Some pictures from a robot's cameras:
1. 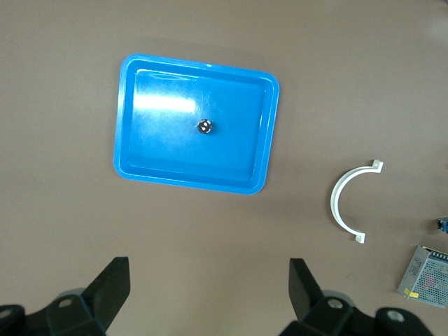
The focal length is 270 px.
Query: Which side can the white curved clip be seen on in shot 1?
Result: right
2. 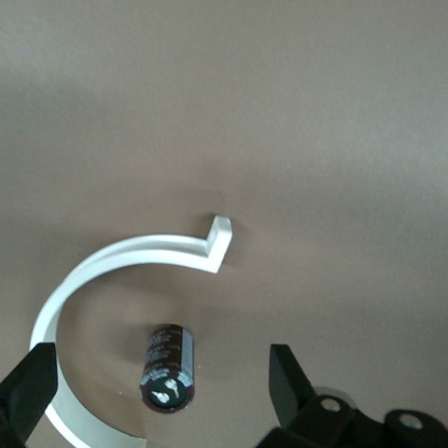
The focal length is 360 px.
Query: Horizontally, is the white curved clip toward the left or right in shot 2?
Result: left
